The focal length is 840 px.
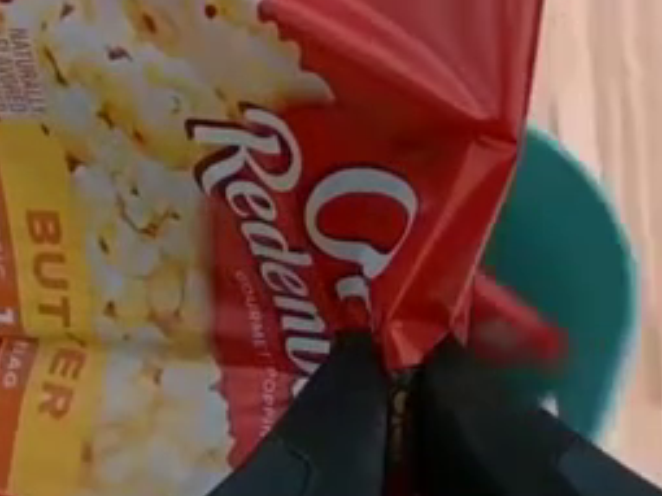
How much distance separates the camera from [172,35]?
0.337 feet

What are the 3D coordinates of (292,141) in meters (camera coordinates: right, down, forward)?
(-0.005, -0.013, 0.103)

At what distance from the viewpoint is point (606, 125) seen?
0.409 meters

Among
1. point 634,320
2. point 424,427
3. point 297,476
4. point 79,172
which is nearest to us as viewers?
point 297,476

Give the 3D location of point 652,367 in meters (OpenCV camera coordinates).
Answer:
(0.139, 0.051, 0.365)

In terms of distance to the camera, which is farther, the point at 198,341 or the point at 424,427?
the point at 198,341

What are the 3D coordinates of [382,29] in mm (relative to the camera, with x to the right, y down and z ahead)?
(6, -25, 96)

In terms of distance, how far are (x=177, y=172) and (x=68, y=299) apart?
30 millimetres

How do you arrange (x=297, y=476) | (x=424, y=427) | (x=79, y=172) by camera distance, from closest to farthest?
(x=297, y=476)
(x=424, y=427)
(x=79, y=172)

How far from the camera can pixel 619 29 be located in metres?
0.435

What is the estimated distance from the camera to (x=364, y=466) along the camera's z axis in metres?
0.069

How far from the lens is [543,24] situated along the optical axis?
426mm

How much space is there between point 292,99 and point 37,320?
57 millimetres

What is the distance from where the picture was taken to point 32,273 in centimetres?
12.6

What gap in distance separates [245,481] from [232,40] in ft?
0.179

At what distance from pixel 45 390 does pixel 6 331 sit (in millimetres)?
12

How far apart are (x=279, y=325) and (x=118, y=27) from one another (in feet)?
0.147

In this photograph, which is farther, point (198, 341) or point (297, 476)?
point (198, 341)

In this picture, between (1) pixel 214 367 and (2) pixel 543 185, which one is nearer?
(1) pixel 214 367

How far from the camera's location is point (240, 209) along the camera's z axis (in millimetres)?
111

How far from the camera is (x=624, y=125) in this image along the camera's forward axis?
411mm

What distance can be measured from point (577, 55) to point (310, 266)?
0.353 meters

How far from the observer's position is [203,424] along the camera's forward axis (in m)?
0.121
